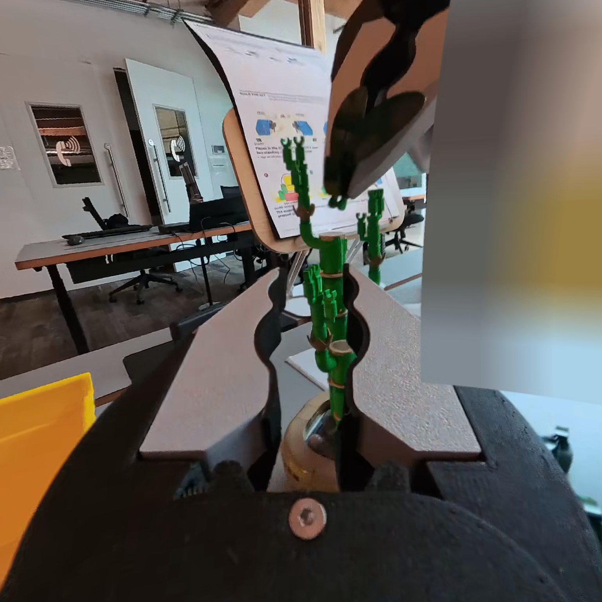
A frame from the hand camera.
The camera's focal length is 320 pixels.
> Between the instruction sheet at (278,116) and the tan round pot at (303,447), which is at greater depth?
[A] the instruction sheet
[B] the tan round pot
A
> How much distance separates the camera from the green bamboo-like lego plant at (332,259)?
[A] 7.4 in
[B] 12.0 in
A
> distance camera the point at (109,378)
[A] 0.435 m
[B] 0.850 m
A
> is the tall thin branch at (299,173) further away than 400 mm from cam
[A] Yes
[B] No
B
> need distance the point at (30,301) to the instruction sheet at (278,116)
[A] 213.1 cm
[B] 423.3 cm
B
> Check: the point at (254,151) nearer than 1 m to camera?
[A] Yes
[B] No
A
